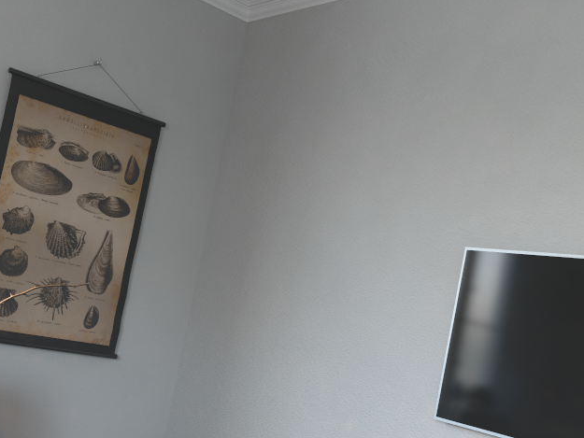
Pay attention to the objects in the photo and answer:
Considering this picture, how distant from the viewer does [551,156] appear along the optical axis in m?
2.83

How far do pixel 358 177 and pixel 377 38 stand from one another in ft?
1.97

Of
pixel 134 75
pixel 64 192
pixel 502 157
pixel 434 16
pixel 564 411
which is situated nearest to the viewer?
pixel 564 411

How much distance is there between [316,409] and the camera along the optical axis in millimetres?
3327

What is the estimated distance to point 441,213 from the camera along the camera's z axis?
122 inches

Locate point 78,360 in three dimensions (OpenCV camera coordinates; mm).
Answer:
(-973, 641, 3685)

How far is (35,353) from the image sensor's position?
355 cm

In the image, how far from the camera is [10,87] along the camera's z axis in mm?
3393

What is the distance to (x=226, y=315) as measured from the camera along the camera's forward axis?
3.88 metres

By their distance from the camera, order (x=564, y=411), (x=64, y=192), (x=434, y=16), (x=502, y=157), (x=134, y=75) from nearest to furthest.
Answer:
(x=564, y=411) → (x=502, y=157) → (x=434, y=16) → (x=64, y=192) → (x=134, y=75)

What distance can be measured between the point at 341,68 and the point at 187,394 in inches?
66.6

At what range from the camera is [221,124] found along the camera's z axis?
13.8 ft

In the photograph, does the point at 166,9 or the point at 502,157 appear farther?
the point at 166,9

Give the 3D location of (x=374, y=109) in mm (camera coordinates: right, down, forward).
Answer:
(335, -447, 3478)

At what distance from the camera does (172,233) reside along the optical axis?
4012 mm

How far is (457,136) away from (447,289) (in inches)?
22.6

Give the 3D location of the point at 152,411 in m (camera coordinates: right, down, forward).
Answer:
(-0.68, 0.94, 3.97)

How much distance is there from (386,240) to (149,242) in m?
1.24

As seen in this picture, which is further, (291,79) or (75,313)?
(291,79)

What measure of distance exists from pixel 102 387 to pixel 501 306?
192 cm

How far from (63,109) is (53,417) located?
1.37 m

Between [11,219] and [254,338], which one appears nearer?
[11,219]

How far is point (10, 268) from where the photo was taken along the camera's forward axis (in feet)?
11.2
